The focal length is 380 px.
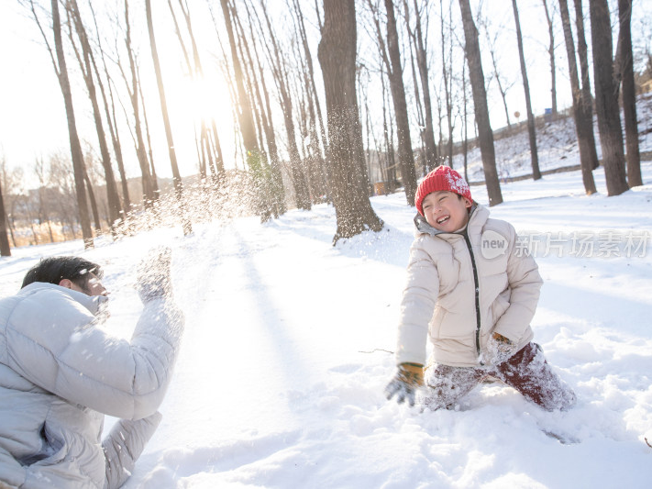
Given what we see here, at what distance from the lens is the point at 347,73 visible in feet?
20.6

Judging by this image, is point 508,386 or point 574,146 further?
point 574,146

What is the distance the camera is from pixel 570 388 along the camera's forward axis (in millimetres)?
1903

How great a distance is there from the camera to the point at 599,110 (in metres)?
7.72

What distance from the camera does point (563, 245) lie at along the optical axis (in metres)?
4.80

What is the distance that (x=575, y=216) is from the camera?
6672 millimetres

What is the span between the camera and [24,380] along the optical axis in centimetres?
116

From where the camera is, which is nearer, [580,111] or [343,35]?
[343,35]

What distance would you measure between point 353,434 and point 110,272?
658 cm

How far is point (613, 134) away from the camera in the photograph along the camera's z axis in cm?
767

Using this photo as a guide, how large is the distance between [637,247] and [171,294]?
194 inches

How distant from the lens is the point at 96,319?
1295mm

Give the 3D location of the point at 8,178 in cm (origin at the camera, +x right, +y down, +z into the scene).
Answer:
(-2634, -548, 3131)

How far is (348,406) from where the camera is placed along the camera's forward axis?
203 cm

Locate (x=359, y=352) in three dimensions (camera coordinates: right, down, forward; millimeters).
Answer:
(223, 740, 2641)

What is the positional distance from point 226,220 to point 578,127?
11720mm

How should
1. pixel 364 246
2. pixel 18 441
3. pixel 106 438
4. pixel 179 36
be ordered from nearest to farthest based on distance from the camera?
pixel 18 441, pixel 106 438, pixel 364 246, pixel 179 36

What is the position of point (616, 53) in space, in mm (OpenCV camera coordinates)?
(5933, -3901, 8008)

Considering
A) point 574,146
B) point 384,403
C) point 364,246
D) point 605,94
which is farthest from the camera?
point 574,146

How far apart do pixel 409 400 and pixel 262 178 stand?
1246 cm

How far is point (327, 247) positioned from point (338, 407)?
15.3 ft

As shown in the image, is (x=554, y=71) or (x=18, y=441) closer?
(x=18, y=441)

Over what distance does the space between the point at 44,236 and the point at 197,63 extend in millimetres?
35485
